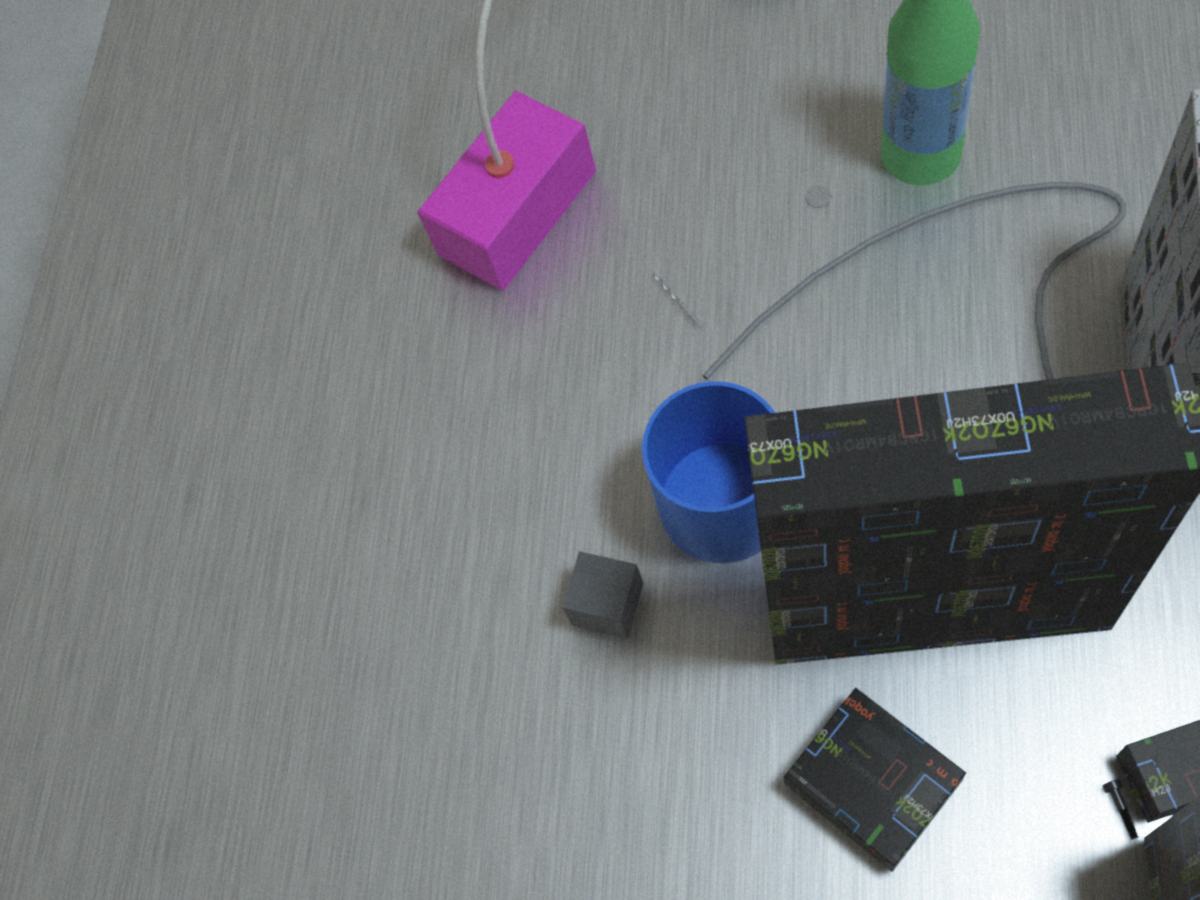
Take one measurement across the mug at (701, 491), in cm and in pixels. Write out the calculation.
Real size ≈ 12.2 cm
Edge pixels: (695, 557), (713, 381)
Apparent size = √((713 - 695)² + (557 - 381)²) = 177 px
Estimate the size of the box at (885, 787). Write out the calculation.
Real size ≈ 8.4 cm
Edge pixels: (817, 735), (930, 822)
Apparent size = √((930 - 817)² + (822 - 735)²) = 143 px
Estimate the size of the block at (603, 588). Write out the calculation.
Real size ≈ 4.8 cm
Edge pixels: (594, 629), (611, 559)
Apparent size = √((611 - 594)² + (629 - 559)²) = 72 px
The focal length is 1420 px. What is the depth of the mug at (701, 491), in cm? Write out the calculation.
Depth = focal length × real size / apparent size = 1420 × 12.2 / 177 = 97.9 cm
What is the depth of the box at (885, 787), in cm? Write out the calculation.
Depth = focal length × real size / apparent size = 1420 × 8.4 / 143 = 83.4 cm
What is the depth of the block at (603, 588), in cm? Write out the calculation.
Depth = focal length × real size / apparent size = 1420 × 4.8 / 72 = 94.7 cm
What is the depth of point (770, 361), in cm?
102.1
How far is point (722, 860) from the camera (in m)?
0.887
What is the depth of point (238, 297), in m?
1.110
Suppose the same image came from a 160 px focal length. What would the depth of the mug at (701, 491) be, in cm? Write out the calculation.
Depth = focal length × real size / apparent size = 160 × 12.2 / 177 = 11.0 cm
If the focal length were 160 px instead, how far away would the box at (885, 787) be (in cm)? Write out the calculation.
Depth = focal length × real size / apparent size = 160 × 8.4 / 143 = 9.4 cm
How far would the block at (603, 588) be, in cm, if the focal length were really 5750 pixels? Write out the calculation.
Depth = focal length × real size / apparent size = 5750 × 4.8 / 72 = 383.3 cm
